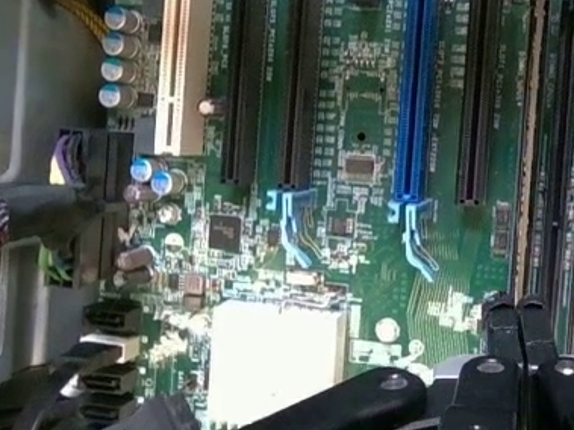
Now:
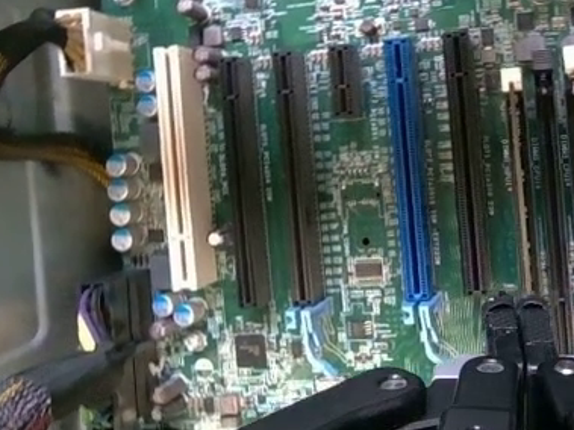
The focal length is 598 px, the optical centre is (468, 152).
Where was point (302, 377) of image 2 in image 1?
[273, 267]
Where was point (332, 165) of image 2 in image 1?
[339, 53]
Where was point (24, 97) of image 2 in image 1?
out of view
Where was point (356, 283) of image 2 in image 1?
[344, 179]
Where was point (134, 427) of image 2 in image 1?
[93, 289]
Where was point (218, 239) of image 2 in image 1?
[209, 109]
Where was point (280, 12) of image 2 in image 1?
out of view
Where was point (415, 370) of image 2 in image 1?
[391, 277]
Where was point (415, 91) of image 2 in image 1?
out of view
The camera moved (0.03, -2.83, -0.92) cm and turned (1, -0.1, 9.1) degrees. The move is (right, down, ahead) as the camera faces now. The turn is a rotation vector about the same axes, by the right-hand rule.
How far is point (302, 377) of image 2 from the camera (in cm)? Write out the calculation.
In image 1: (273, 267)
Lens distortion: small
Corrected for the turn = (273, 267) rotated by (-1, 0.1, -9.1) degrees = (295, 307)
Shift in y = 307 - 377 = -70 px
Pixels from centre = 307 - 152 = 155 px
Depth = (focal length * move down - pixels from centre * move ahead) / shift = (598 * (-2.83) - 155 * (-0.92)) / (-70) = (-1692.34 - (-142.6)) / (-70) = -1549.74 / (-70) = 22.1 cm
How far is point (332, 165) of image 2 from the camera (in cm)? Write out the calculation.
In image 1: (339, 53)
Lens distortion: small
Corrected for the turn = (339, 53) rotated by (-1, 0.1, -9.1) degrees = (327, 85)
Shift in y = 85 - 165 = -80 px
Pixels from centre = 85 - 152 = -67 px
Depth = (focal length * move down - pixels from centre * move ahead) / shift = (598 * (-2.83) - (-67) * (-0.92)) / (-80) = (-1692.34 - 61.64) / (-80) = -1753.98 / (-80) = 21.9 cm
